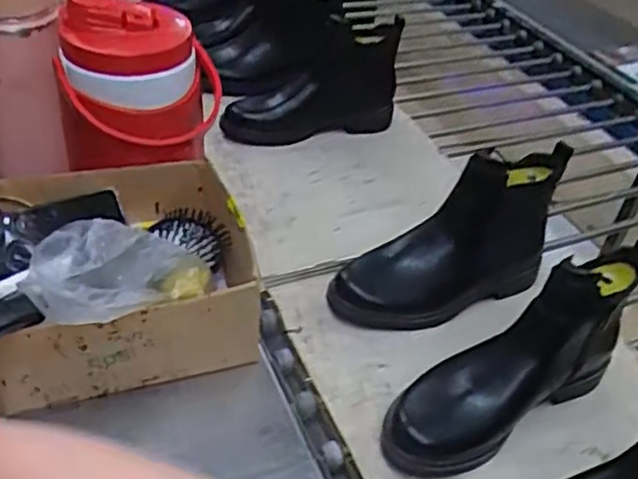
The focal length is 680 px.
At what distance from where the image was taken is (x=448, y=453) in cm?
58.4

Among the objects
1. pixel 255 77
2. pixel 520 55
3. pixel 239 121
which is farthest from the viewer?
pixel 520 55

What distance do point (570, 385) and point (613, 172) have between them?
0.492 m

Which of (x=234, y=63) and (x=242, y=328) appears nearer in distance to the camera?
(x=242, y=328)

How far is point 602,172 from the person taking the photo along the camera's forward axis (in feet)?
3.375

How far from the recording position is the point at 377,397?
0.656m

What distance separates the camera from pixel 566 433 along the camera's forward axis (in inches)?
25.44

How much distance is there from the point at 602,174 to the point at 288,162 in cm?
48.0

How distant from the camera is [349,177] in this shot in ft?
3.077

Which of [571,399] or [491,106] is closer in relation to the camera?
[571,399]

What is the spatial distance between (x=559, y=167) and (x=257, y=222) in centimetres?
35.6

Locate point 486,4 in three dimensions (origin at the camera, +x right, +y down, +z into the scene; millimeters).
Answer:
(369, -519, 1494)

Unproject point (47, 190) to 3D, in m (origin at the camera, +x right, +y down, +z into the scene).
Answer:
(-0.263, -0.047, 0.656)

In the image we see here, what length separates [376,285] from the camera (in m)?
0.731

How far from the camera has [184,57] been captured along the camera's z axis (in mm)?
664

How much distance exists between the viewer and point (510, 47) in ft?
4.393

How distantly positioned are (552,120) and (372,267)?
0.539 metres

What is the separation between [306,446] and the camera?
0.586 meters

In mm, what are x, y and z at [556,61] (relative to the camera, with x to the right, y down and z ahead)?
(460, -345, 1311)

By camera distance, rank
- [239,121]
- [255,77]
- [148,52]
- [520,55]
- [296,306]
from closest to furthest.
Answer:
[148,52], [296,306], [239,121], [255,77], [520,55]

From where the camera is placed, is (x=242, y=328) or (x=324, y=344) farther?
(x=324, y=344)

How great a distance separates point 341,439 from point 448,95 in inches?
27.78

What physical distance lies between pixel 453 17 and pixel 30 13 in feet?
3.139
